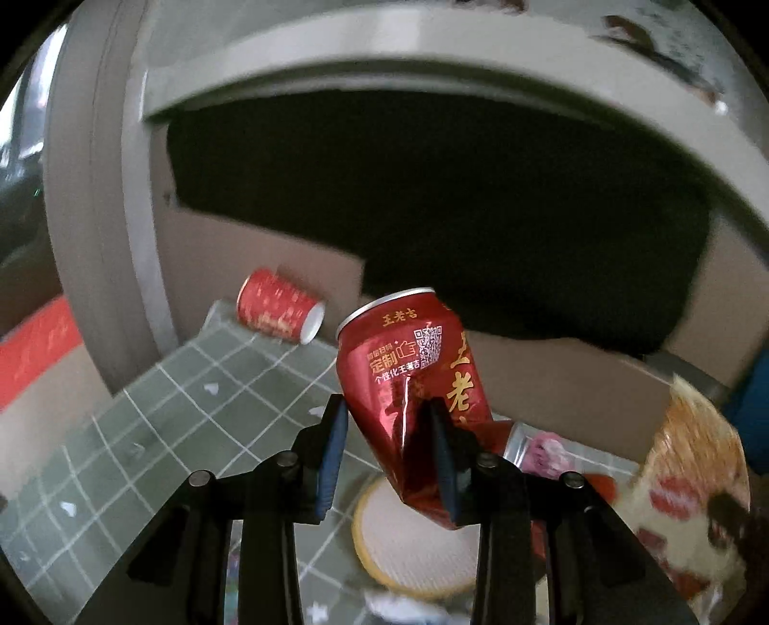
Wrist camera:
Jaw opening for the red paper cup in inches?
2.5 inches

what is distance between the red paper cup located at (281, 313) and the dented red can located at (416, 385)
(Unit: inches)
8.9 inches

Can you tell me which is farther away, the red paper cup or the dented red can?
The red paper cup

